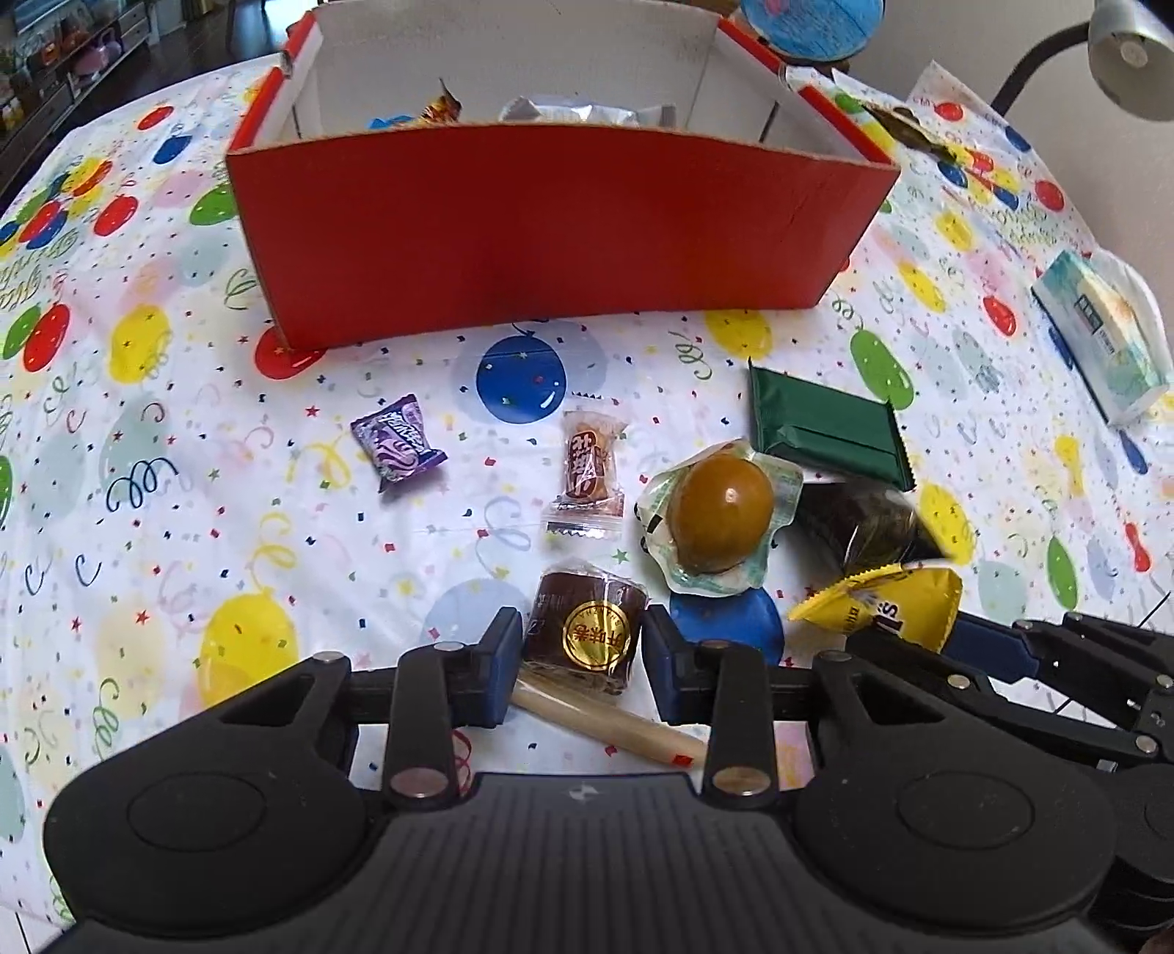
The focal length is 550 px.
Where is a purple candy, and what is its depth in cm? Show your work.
Location: (398, 442)
Opposite edges: (369, 457), (424, 428)
Size in pixels = √((424 − 369)² + (457 − 428)²) = 62 px
Physical size ≈ 2.4 cm
Depth = focal length × physical size / size in pixels = 550 × 2.4 / 62 = 21.3 cm
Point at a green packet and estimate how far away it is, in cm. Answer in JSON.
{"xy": [825, 430], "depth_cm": 23.6}
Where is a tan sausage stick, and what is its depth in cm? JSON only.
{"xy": [608, 722], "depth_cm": 17.3}
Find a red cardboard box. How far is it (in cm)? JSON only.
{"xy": [543, 227], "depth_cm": 19.3}
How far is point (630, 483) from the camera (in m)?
0.22
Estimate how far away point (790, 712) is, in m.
0.10
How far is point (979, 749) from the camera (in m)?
0.06
